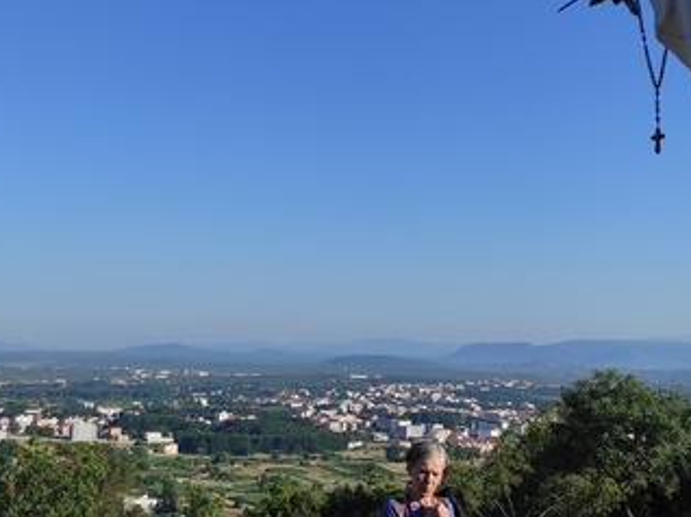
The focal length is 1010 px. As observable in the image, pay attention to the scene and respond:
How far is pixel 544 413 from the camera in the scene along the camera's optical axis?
87.2ft

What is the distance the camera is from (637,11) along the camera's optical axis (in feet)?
14.3

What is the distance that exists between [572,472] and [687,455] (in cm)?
236

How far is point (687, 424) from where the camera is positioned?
76.7 ft

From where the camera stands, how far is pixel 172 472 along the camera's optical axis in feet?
252

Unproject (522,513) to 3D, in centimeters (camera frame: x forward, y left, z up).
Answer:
(2124, -348, -502)

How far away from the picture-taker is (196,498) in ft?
118

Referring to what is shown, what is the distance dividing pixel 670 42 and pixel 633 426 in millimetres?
20194

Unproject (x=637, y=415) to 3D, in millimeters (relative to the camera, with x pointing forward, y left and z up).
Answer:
(23175, -6319, -3361)

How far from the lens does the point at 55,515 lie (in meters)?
30.2

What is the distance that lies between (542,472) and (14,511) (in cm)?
1621

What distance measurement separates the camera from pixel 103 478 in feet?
113

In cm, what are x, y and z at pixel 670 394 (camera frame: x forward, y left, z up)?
(2519, -764, -314)

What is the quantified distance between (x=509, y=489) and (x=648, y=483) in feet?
9.16

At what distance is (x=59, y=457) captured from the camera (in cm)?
3444

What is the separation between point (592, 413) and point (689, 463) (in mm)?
2495

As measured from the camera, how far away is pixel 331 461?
78.9 metres
